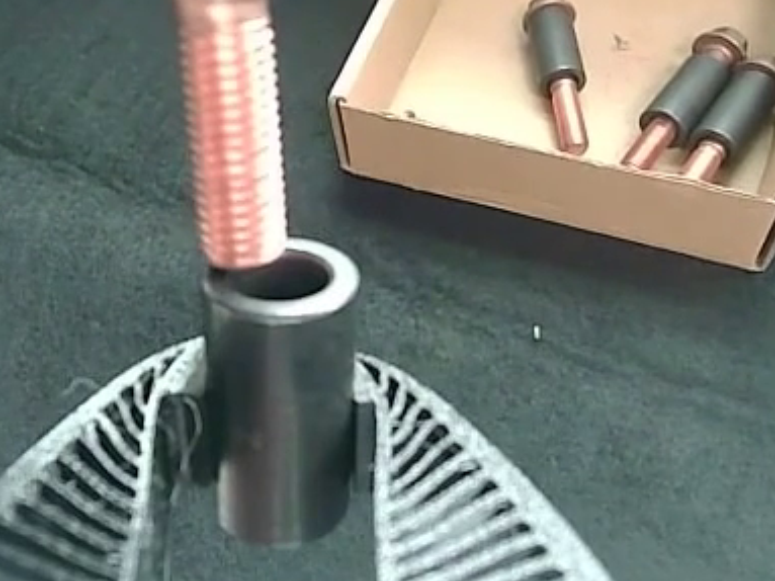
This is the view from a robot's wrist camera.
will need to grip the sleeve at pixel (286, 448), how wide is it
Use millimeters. 19 millimeters
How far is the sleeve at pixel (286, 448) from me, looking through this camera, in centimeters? 12 centimeters
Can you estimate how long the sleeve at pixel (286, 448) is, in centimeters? 4 centimeters
